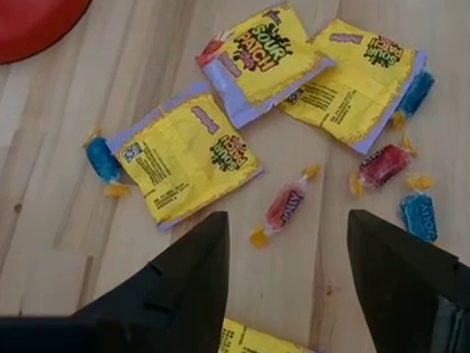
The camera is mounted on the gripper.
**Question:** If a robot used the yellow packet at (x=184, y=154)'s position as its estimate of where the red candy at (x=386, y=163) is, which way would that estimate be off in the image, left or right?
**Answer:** Left.

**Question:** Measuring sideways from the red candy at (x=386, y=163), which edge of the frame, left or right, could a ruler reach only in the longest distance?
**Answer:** Left.

